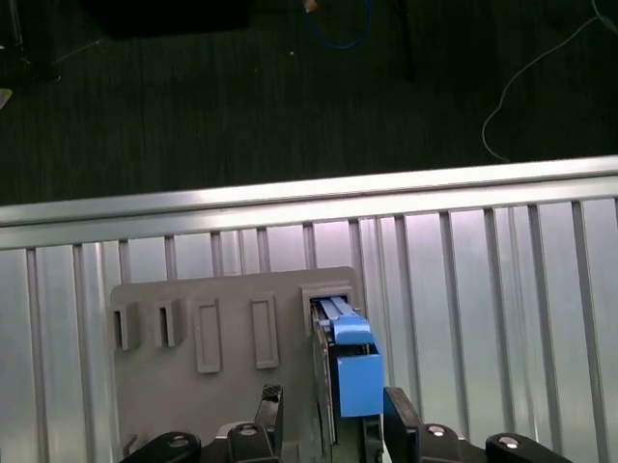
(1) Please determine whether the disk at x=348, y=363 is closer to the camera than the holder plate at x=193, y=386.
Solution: yes
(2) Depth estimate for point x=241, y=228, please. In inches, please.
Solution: 12.9 in
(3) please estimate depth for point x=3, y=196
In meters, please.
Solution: 1.119 m
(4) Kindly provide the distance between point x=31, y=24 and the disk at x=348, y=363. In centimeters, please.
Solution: 145.3 cm
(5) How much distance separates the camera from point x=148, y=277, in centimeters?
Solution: 32.3 cm
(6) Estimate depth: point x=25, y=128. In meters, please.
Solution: 1.132 m
